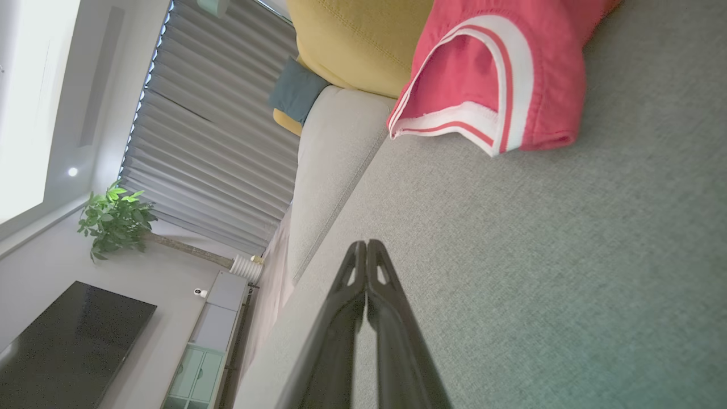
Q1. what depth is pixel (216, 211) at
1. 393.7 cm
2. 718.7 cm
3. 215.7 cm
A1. 1

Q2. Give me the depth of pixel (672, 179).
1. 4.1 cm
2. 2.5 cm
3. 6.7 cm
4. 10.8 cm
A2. 4

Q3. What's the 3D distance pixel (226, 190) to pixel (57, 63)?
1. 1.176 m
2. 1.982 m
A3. 2

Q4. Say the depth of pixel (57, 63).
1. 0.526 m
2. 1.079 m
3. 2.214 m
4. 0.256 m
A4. 3

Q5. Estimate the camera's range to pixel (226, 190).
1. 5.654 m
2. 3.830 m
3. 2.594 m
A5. 2

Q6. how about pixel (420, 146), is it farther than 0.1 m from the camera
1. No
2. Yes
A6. 2

